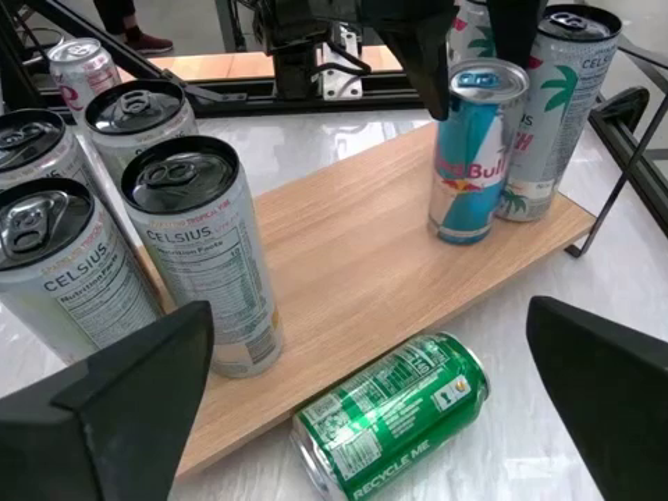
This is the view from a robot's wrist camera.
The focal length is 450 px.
Query: Give me the direct distance from the blue-and-silver Red Bull can at (472,159) to the surface at (518,383). Use a full sentence.
Result: As the crow flies, the blue-and-silver Red Bull can at (472,159) to the surface at (518,383) is 17.2 cm.
Query: Give me the range from the camera to the blue-and-silver Red Bull can at (472,159). Use a full sentence.
Result: The blue-and-silver Red Bull can at (472,159) is at a depth of 29.8 cm.
Query: The surface at (512,291) closer than 91 cm to the lens?
Result: Yes.
Query: Distance from camera to the surface at (92,39) minus distance to the surface at (91,113): what is it? Use a full sentence.
Result: The difference in camera distance, the surface at (92,39) minus the surface at (91,113), is 25.0 cm.
Query: What's the distance to the white palm-print can at (553,113) from the camera position? Use a full sentence.
Result: The white palm-print can at (553,113) lies at roughly 30.0 cm from the camera.
Query: Check which of the surface at (258,177) and the surface at (518,383) is farther from the camera. Use a full sentence.
Result: From the camera's viewpoint, the farther of the surface at (258,177) and the surface at (518,383) is the surface at (258,177).
Query: How far away does the surface at (348,61) sit from the point where this was shot? Use a full sentence.
Result: The z-distance from the camera to the surface at (348,61) is 62.3 cm.
Query: Judging from the image, how far is the white palm-print can at (553,113) from the surface at (512,291)? Use a full sentence.
Result: The surface at (512,291) lies at a distance from the white palm-print can at (553,113) of about 15.9 cm.
